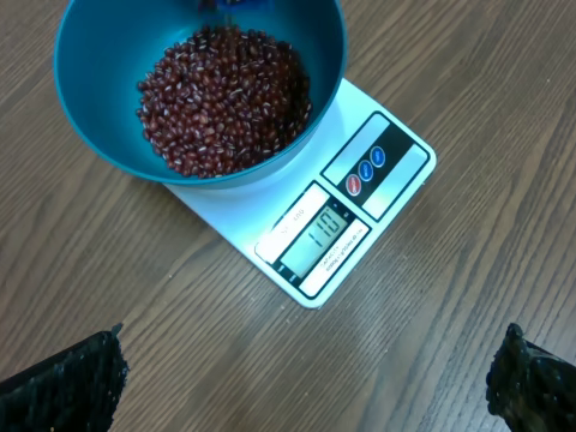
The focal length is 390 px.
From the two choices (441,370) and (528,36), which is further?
(528,36)

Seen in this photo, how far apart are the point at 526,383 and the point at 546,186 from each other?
0.265 m

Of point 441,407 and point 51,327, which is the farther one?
point 51,327

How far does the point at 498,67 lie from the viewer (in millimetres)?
316

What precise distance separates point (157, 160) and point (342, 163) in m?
0.129

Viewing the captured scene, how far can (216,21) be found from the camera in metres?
0.299

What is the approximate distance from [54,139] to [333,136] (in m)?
0.231

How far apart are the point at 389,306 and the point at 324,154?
12.2 cm

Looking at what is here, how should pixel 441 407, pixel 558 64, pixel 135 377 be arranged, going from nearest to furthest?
pixel 441 407 → pixel 135 377 → pixel 558 64

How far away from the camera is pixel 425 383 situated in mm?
266

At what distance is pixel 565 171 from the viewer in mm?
292

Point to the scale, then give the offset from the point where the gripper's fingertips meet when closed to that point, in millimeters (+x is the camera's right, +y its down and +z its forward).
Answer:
[396,143], offset (76, -89, 194)

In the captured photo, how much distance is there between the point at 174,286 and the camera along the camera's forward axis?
297 millimetres

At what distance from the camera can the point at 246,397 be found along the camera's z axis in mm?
274

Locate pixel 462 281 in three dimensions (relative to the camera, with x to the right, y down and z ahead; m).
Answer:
(0.130, 0.048, 0.280)

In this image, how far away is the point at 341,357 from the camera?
0.902 feet

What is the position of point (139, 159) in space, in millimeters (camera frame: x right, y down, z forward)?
(-94, -36, 255)

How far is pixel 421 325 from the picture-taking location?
0.275 m
